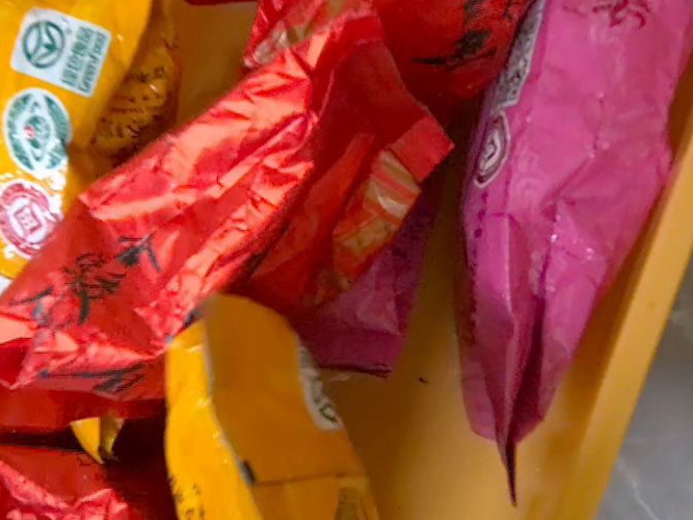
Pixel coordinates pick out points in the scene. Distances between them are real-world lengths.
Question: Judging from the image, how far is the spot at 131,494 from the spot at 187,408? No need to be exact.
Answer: 70 millimeters

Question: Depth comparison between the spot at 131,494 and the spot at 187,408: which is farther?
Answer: the spot at 131,494

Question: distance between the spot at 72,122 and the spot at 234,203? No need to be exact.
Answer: 38 millimeters

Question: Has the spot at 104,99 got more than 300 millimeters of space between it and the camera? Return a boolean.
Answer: false

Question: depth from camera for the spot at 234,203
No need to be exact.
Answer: 122 millimeters

